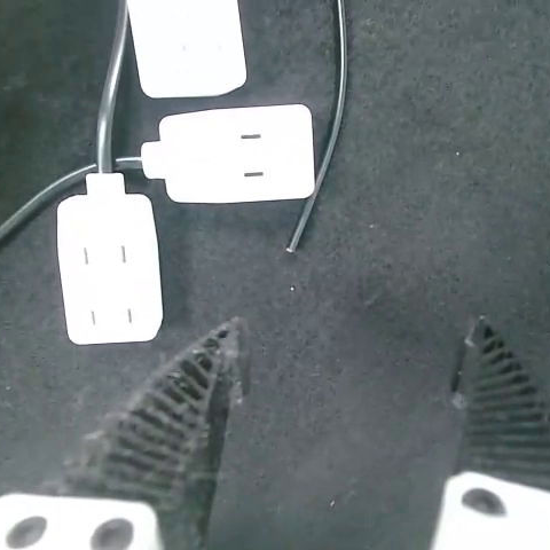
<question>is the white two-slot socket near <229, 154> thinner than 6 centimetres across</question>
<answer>Yep</answer>
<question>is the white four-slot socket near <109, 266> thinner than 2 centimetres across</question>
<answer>Nope</answer>
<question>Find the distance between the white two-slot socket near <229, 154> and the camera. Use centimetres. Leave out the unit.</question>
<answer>16.8</answer>
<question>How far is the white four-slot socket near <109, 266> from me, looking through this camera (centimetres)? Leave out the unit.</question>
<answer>17.1</answer>
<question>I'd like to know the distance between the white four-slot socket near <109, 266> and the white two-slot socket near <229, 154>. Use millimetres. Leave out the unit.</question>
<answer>54</answer>
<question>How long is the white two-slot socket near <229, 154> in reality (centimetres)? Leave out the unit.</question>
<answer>5.6</answer>
